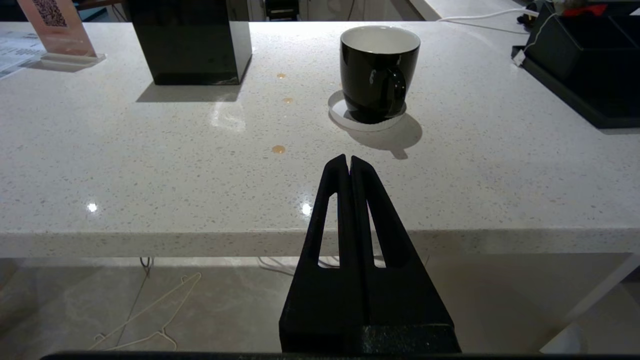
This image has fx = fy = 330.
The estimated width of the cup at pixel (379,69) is 84 mm.
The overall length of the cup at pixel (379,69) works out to 120 mm.
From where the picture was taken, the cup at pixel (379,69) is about 346 mm away.
